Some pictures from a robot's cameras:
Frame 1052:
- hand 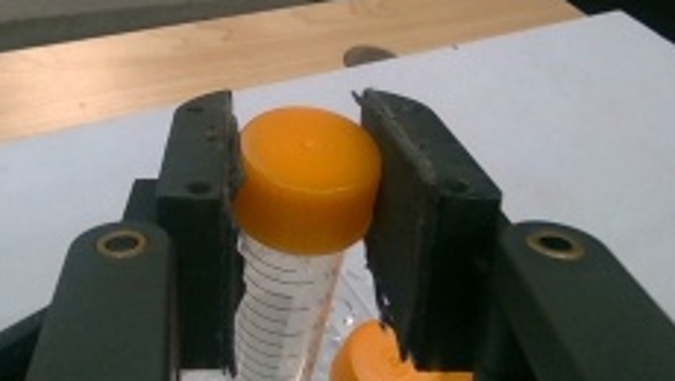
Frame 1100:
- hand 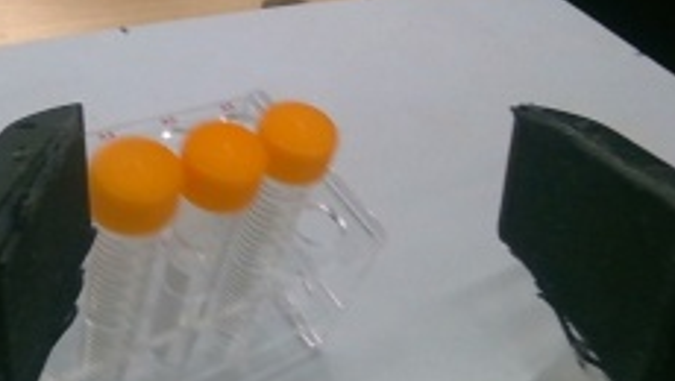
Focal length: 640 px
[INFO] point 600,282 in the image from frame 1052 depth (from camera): 7.0 cm
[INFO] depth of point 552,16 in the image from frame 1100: 55.4 cm
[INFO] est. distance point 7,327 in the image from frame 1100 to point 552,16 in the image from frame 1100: 55.7 cm
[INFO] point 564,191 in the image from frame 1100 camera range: 9.6 cm
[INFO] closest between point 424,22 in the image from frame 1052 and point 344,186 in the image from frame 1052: point 344,186 in the image from frame 1052
